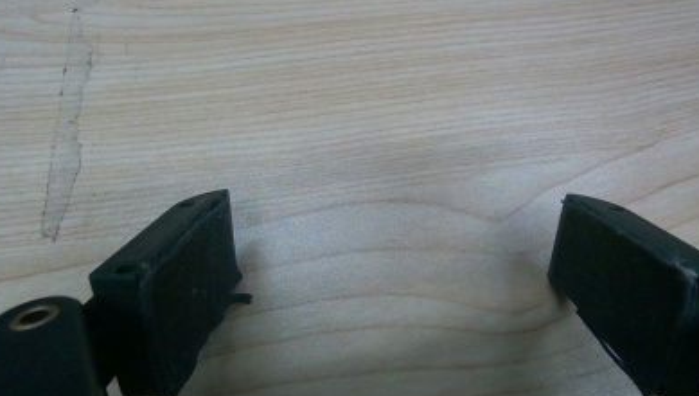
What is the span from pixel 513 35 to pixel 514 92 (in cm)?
2.2

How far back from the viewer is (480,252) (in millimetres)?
98

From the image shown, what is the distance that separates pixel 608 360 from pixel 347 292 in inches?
2.43

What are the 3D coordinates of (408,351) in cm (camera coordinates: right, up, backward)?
(1.4, -3.5, -8.9)

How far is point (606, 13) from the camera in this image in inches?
5.12

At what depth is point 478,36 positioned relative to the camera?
0.408 feet

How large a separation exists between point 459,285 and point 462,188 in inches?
1.04

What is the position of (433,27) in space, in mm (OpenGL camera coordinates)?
(27, 54, -125)

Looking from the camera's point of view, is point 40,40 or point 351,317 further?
point 40,40

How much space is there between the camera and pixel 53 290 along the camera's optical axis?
94 mm

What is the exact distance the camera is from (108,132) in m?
0.108

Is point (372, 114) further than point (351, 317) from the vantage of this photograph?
Yes

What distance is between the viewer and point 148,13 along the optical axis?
12.1 cm

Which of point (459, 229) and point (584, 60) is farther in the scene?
point (584, 60)

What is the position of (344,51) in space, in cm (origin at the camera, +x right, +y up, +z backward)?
(-0.2, 4.5, -12.0)

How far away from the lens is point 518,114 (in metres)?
0.114

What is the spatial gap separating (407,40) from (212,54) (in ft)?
0.195

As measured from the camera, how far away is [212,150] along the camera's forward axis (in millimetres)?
107

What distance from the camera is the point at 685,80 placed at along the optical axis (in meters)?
0.120

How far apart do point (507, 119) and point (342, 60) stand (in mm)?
52

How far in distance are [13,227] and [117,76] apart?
0.158 ft
